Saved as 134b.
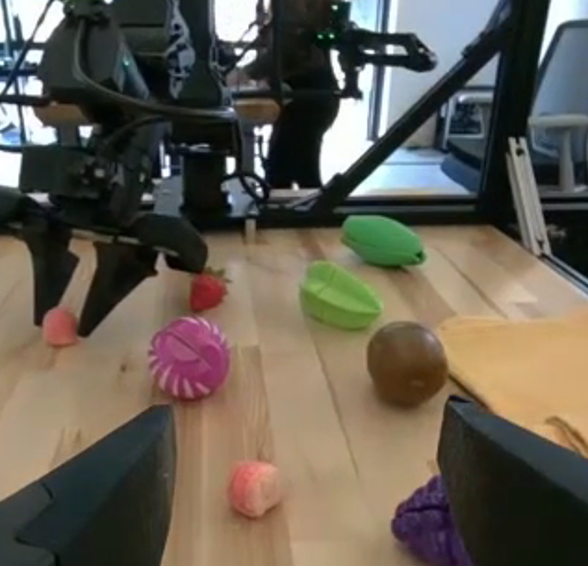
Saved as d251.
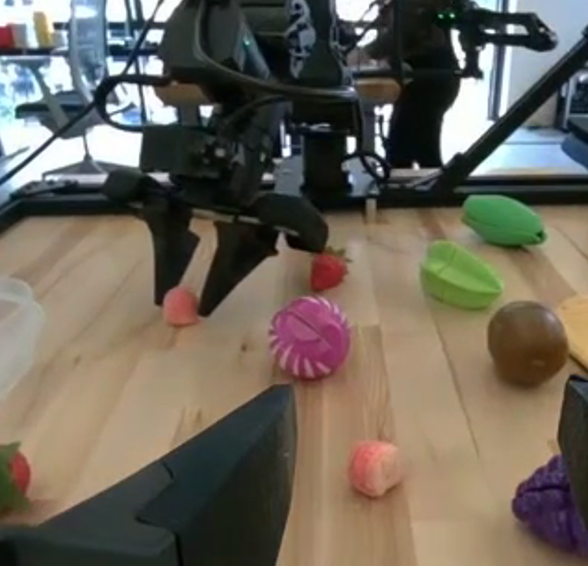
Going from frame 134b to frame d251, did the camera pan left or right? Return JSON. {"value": "left"}
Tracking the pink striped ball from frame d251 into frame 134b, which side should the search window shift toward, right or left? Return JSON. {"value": "left"}
